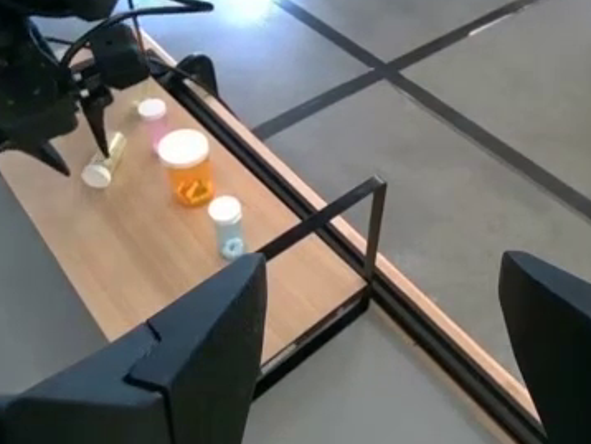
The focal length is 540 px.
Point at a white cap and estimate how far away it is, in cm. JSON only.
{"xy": [185, 144], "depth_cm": 49.8}
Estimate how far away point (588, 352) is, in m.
0.079
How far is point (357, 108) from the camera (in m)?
2.012
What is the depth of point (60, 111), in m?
0.409
